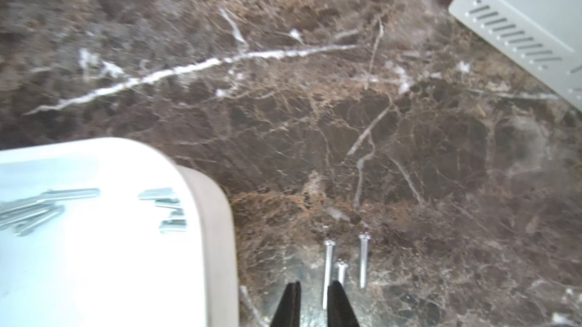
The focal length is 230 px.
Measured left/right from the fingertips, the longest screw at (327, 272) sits 1cm right.
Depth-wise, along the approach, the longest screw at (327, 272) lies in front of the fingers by 5cm.
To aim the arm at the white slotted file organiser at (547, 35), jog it 14cm right and 9cm up.
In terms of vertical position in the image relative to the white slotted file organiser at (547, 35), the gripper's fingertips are further down.
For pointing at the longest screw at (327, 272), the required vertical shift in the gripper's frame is down.
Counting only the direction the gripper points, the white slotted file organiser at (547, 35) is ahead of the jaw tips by 9cm.
